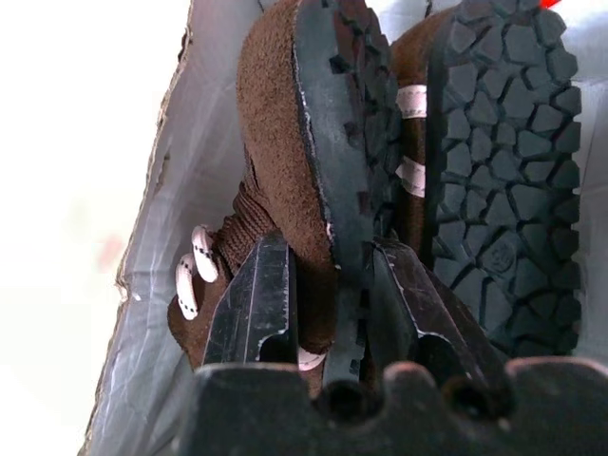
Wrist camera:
The direct distance between the spot at pixel x=364, y=15 and the shoe at x=304, y=142 works out to 0.04 metres.
The Euclidean distance from the spot at pixel x=378, y=100 to the spot at pixel x=228, y=305 measures 0.07 metres.
Comparing the shoe at x=304, y=142 with the spot at pixel x=436, y=249, the nearer to the camera is the shoe at x=304, y=142.
Looking at the spot at pixel x=564, y=78 and the spot at pixel x=228, y=305, what sits nearer the lens is the spot at pixel x=228, y=305.
The camera depth at the spot at pixel x=364, y=15 is 0.09 metres.
Looking through the camera, the spot at pixel x=378, y=100 is about 0.10 metres away.
Between the spot at pixel x=306, y=274 and the spot at pixel x=291, y=375, the one lying at greater depth is the spot at pixel x=306, y=274.
